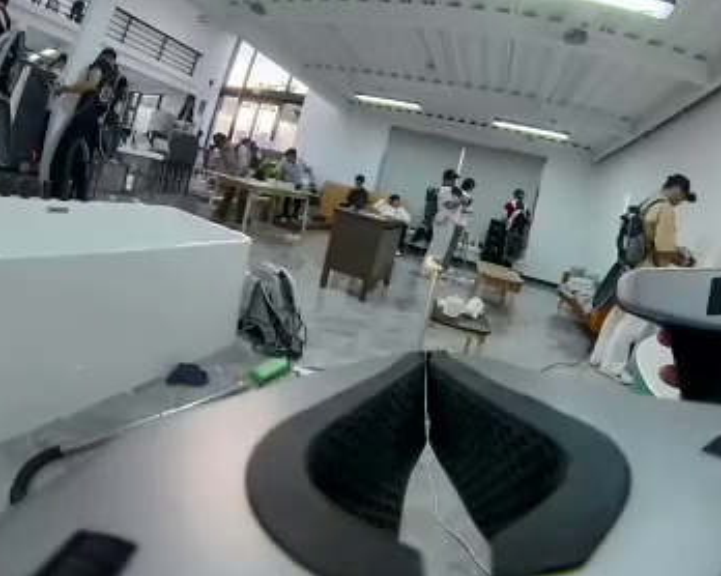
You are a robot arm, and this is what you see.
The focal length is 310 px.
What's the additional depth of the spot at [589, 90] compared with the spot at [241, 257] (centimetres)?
roughly 110 centimeters
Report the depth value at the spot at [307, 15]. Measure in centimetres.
roughly 265 centimeters
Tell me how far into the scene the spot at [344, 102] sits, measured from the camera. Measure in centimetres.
roughly 453 centimeters
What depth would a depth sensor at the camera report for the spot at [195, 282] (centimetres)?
roughly 136 centimeters
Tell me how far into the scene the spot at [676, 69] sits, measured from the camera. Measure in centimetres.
roughly 143 centimeters
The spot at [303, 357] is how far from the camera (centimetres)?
roughly 182 centimeters
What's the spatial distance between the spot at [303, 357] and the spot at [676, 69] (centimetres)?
roughly 376 centimeters
